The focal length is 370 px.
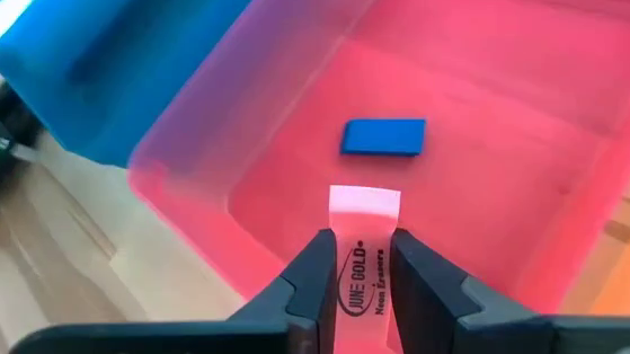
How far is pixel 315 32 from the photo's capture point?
0.26 metres

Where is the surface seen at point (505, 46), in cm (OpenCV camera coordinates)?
(11.2, -7.7, 21.1)

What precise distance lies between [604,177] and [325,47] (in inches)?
7.39

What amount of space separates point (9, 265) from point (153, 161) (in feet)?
0.67

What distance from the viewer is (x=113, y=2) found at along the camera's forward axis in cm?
34.6

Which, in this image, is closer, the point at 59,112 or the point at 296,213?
the point at 296,213

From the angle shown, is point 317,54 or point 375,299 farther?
point 317,54

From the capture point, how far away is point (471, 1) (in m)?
0.23

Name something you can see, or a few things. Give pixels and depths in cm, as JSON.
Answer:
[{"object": "pink eraser", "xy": [365, 223], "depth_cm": 9.8}]

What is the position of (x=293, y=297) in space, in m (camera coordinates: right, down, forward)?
(-0.004, 0.022, 0.065)

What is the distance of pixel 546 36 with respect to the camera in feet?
0.67

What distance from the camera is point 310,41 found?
264 mm

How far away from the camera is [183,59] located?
0.22 m

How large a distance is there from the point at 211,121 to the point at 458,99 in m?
0.15

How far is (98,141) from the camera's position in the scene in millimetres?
209

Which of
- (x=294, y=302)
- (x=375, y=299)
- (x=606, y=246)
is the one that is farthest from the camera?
(x=606, y=246)

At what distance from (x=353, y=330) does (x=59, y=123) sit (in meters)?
0.24

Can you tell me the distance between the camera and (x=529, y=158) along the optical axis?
0.18 metres
